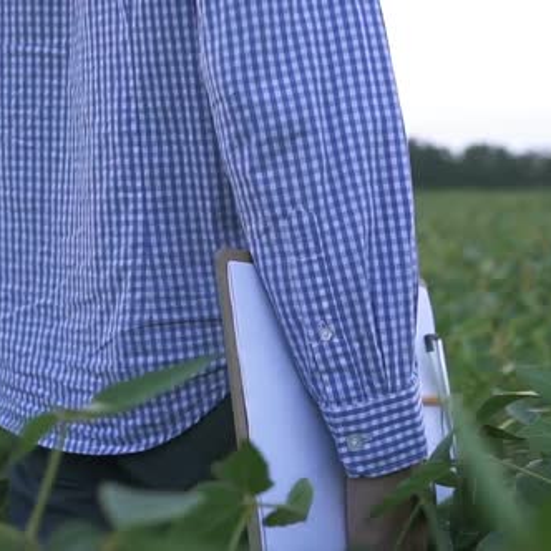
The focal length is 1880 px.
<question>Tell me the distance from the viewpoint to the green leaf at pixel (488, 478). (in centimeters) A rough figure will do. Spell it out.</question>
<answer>one hundred eleven centimetres</answer>
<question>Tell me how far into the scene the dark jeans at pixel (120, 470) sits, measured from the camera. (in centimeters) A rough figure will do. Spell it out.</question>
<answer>one hundred eighty-four centimetres</answer>
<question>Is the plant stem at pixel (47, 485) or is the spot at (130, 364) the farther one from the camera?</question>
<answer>the spot at (130, 364)</answer>
